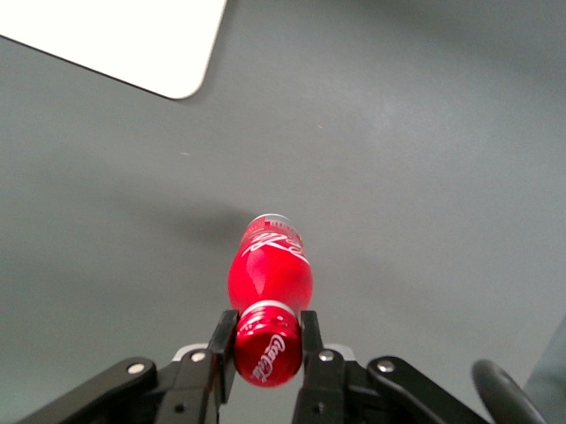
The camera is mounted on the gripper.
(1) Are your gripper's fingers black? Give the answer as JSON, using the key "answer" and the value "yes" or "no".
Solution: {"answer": "yes"}
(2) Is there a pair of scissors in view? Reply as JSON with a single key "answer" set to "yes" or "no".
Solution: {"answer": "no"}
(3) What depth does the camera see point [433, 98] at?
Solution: Maybe 16.1 inches.
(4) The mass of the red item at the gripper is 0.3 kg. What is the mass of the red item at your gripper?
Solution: Its mass is 0.3 kg.
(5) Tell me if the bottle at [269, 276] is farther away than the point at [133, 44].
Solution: nope
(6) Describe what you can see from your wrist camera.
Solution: A red Coca-Cola bottle is between the two black fingers of my gripper, over a plain grey surface. A flat white object with a rounded corner is partly in view at the top left. A dark, rounded object sits at the bottom right edge.
